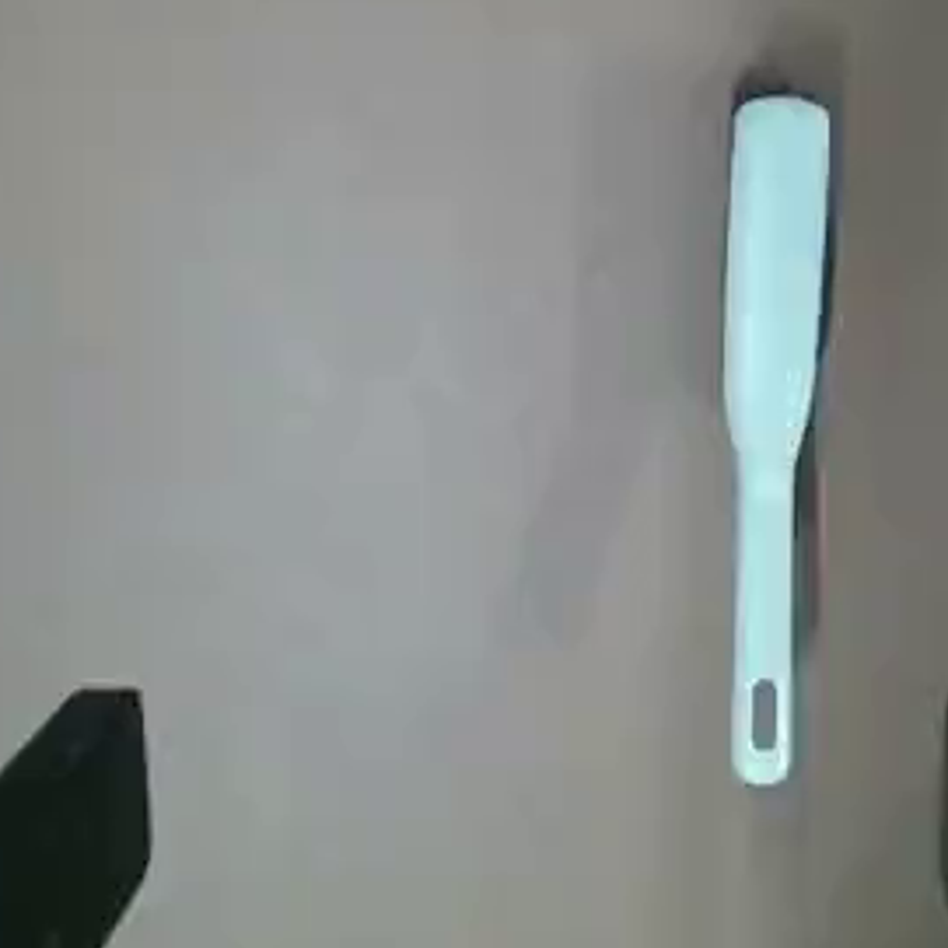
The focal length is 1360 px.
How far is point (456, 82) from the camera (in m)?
0.59
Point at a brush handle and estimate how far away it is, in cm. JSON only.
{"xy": [764, 487], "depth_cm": 55.4}
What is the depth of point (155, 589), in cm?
62.3
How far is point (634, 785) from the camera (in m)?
0.64
